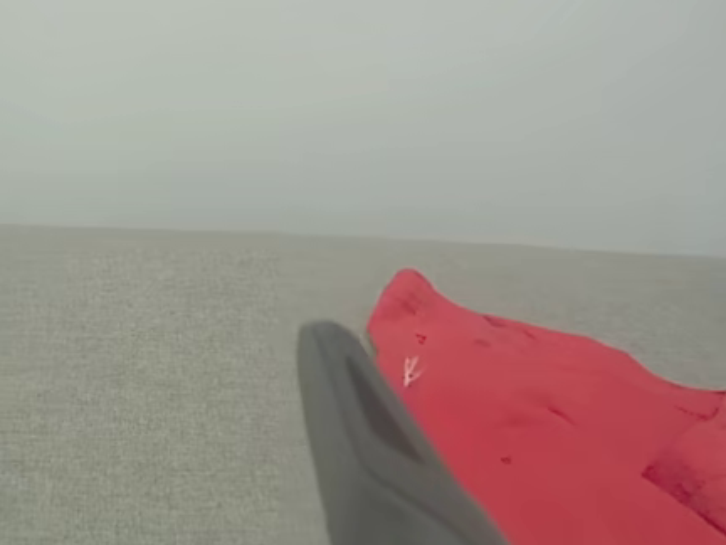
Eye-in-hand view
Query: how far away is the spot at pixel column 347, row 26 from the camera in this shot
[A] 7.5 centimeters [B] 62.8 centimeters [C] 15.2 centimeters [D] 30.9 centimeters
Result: B
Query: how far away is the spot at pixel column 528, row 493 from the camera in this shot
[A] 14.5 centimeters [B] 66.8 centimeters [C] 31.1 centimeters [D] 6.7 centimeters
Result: C
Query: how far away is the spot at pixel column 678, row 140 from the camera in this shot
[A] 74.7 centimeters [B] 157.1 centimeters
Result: A
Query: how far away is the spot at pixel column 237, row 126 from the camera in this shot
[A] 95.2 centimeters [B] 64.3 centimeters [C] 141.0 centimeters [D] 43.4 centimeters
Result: B
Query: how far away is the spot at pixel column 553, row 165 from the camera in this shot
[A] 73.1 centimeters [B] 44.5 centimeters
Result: A
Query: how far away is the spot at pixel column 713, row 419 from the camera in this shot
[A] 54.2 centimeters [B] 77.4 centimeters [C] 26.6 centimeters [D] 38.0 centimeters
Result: D
